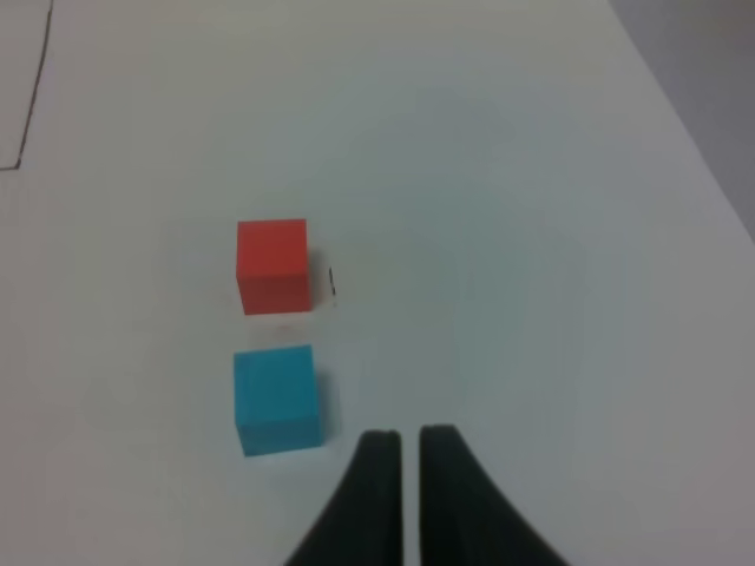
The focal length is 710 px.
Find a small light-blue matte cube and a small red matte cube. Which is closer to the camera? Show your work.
Small light-blue matte cube: pixel (276, 401), depth ~ 34.5 cm
Small red matte cube: pixel (271, 254), depth ~ 39.6 cm
Compare the depths: 34.5 < 39.6
Answer: small light-blue matte cube
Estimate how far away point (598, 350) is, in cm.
40.4
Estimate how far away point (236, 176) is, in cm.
48.9
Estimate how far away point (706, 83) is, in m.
0.50
